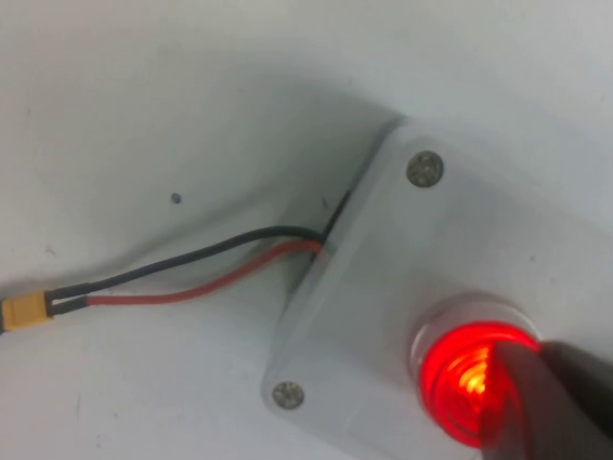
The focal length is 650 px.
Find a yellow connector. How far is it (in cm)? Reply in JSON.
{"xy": [25, 311], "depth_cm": 21.3}
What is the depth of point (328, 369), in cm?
14.4
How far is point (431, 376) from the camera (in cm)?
12.6
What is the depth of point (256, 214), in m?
0.20
